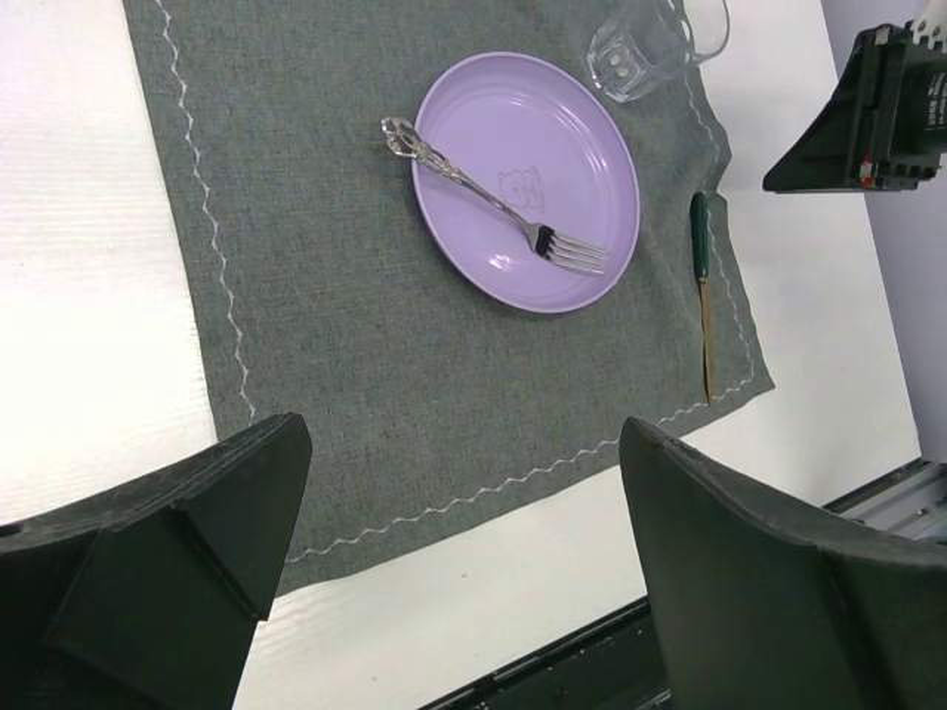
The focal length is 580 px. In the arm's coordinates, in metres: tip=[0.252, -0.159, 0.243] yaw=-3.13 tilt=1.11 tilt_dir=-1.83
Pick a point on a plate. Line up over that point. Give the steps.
Plate: at (511, 119)
Going straight down, the gripper lands at: (297, 436)
Gap right in the image: about 0.148 m
Gap up in the image: about 0.249 m
Image right, in the arm's axes = (cos(yaw), sin(yaw)) = (cos(-3.13), sin(-3.13)) = (-1.000, -0.012)
Image up, in the arm's axes = (-sin(yaw), cos(yaw)) = (0.012, -1.000)
Move = gap right * image right + gap up * image up = 0.148 * (-1.000, -0.012) + 0.249 * (0.012, -1.000) = (-0.145, -0.251) m
New position = tip + move = (0.252, -0.159) + (-0.145, -0.251) = (0.107, -0.410) m
Length of the move = sqrt((-0.145)^2 + (-0.251)^2) = 0.290 m
Lined up before the move (within 0.02 m)? 0.290 >= 0.02, so no
